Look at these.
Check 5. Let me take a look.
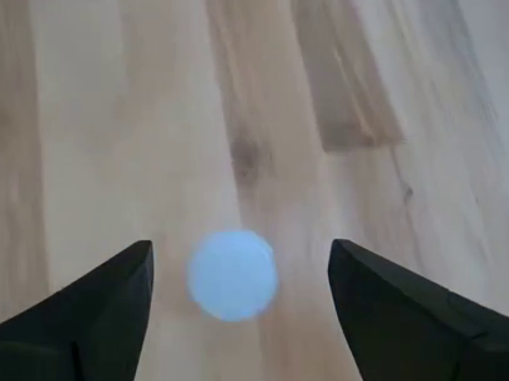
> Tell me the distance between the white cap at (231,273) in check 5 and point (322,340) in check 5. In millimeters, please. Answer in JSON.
{"result_mm": 79}
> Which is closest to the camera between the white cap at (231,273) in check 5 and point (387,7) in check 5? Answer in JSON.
{"result": "white cap at (231,273) in check 5"}
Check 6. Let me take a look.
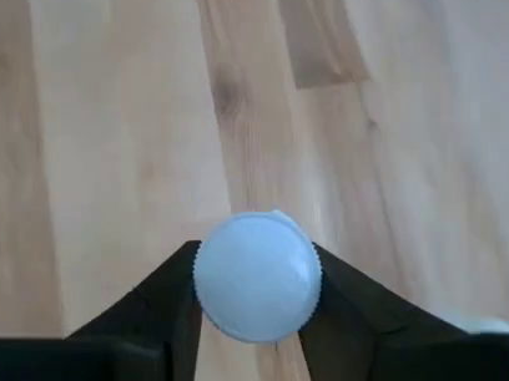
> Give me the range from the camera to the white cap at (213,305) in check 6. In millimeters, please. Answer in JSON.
{"result_mm": 90}
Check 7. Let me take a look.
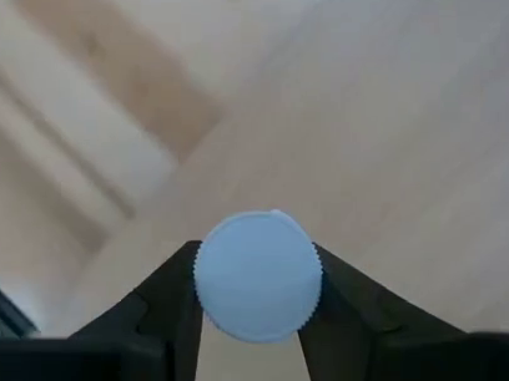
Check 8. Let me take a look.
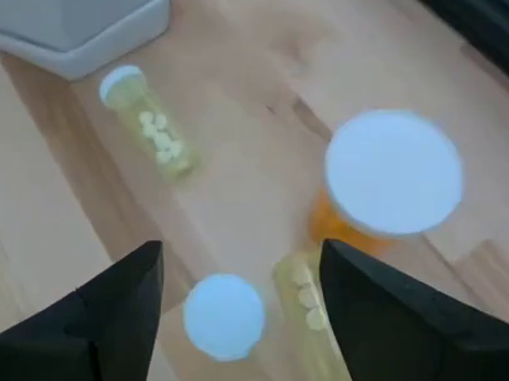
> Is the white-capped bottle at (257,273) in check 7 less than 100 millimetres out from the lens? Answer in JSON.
{"result": true}
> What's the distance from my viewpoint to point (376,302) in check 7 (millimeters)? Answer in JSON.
{"result_mm": 74}
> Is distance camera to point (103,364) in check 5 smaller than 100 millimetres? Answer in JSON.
{"result": true}
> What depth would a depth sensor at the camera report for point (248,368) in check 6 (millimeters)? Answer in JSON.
{"result_mm": 186}
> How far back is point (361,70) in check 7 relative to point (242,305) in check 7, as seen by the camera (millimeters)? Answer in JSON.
{"result_mm": 77}
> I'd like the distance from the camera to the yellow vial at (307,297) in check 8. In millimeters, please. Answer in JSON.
{"result_mm": 189}
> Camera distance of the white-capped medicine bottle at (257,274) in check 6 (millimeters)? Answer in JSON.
{"result_mm": 91}
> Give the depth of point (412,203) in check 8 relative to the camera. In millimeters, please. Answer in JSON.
{"result_mm": 137}
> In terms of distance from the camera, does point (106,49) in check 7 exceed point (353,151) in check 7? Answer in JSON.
{"result": true}
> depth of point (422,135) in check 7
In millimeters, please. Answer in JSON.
{"result_mm": 161}
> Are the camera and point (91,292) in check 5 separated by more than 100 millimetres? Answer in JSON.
{"result": false}
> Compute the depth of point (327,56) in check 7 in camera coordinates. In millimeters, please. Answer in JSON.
{"result_mm": 159}
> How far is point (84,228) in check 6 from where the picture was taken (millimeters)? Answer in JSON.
{"result_mm": 185}
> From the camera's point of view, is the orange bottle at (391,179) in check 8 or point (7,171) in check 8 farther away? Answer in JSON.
{"result": "point (7,171) in check 8"}
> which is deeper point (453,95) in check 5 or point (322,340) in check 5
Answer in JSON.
{"result": "point (453,95) in check 5"}
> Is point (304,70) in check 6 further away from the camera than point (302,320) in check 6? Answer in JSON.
{"result": true}
